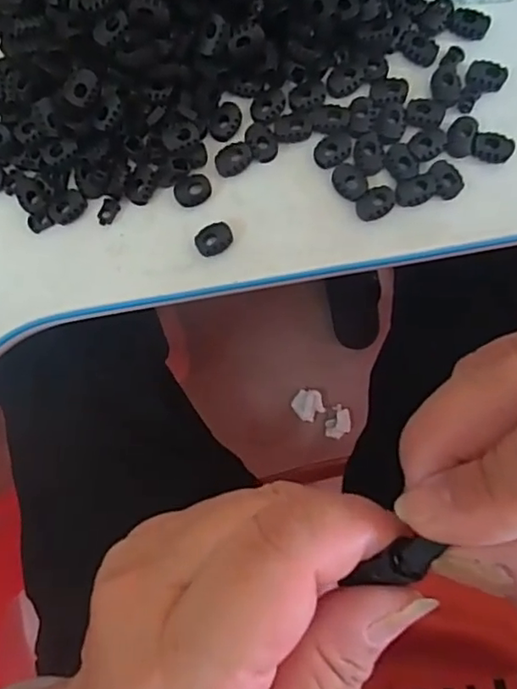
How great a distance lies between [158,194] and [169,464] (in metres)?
0.278

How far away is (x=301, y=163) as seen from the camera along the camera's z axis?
34.0cm

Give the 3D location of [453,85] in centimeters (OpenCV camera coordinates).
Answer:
(11.3, -15.2, 34.0)

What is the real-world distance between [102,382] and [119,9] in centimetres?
30.4

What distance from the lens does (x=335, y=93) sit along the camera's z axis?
0.342 metres

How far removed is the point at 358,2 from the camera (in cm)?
32.8

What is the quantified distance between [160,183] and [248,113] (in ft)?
0.220

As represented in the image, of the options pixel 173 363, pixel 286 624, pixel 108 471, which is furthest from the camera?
pixel 173 363

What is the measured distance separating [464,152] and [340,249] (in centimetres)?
9.0

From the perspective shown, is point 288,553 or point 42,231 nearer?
point 288,553

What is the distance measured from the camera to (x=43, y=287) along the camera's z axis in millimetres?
346

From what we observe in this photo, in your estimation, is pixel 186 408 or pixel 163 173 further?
pixel 186 408

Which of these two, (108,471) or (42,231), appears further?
(108,471)

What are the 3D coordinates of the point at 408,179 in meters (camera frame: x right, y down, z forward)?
(0.084, -0.094, 0.331)

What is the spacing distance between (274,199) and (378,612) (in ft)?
0.817

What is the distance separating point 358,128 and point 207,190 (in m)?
0.094

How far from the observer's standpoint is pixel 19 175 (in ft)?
1.131

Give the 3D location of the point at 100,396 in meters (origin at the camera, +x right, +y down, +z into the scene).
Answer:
(-0.139, 0.044, 0.517)

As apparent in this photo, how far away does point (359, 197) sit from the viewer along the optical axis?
0.332m

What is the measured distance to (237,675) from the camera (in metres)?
0.123

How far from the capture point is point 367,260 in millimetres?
330

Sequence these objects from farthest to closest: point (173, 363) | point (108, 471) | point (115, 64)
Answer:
point (173, 363) > point (108, 471) > point (115, 64)

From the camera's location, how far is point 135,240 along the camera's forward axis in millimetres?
342
